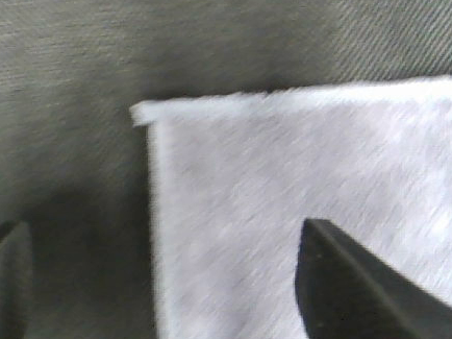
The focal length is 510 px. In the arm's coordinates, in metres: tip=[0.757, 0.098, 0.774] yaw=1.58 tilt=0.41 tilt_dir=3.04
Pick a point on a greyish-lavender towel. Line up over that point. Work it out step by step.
Greyish-lavender towel: pixel (393, 161)
Spot straight below the gripper: (153, 229)
Error right in the image ~ 0.077 m
Error up in the image ~ 0.022 m
Image right, in the arm's axes = (cos(yaw), sin(yaw)) = (cos(1.58), sin(1.58)) = (-0.009, 1.000)
Image up, in the arm's axes = (-sin(yaw), cos(yaw)) = (-1.000, -0.009)
Move = error right * image right + error up * image up = 0.077 * (-0.009, 1.000) + 0.022 * (-1.000, -0.009) = (-0.023, 0.077) m
Goal = tip + move = (0.757, 0.098) + (-0.023, 0.077) = (0.734, 0.175) m
Length of the move = sqrt((-0.023)**2 + 0.077**2) = 0.080 m
Already lined up (within 0.02 m)? 0.080 >= 0.02, so no
